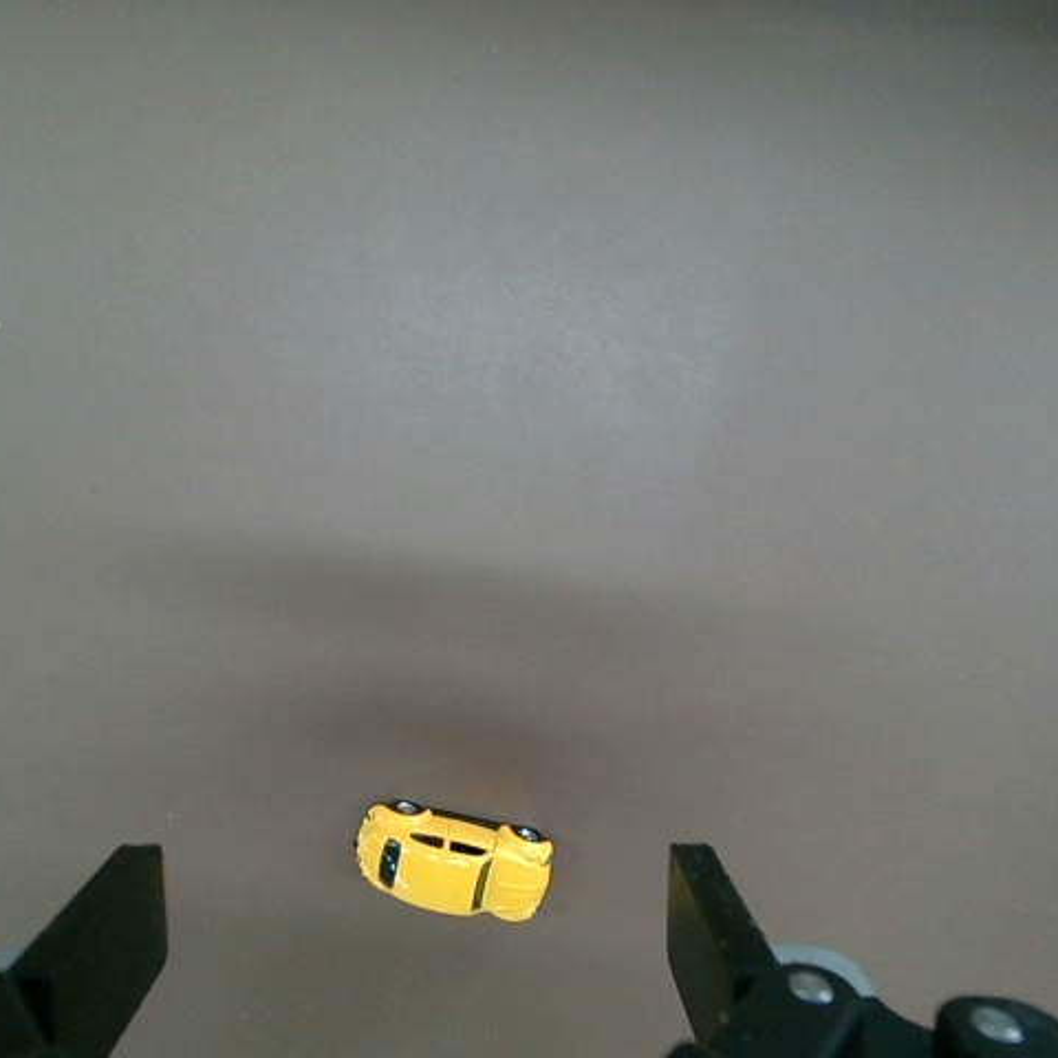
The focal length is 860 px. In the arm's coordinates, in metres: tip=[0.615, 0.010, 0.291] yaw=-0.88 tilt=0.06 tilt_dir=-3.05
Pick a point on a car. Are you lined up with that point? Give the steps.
Car: at (444, 860)
Where the gripper would land: (471, 579)
Error right in the picture ~ -0.016 m
Error up in the picture ~ -0.140 m
Picture right, in the arm's axes = (cos(yaw), sin(yaw)) = (cos(-0.88), sin(-0.88)) = (0.637, -0.771)
Picture up, in the arm's axes = (-sin(yaw), cos(yaw)) = (0.771, 0.637)
Move = error right * picture right + error up * picture up = -0.016 * (0.637, -0.771) + (-0.140) * (0.771, 0.637) = (-0.118, -0.077) m
New position = tip + move = (0.615, 0.010) + (-0.118, -0.077) = (0.497, -0.067) m
Length of the move = sqrt((-0.118)**2 + (-0.077)**2) = 0.141 m
Lined up (within 0.02 m)? 0.141 >= 0.02, so no
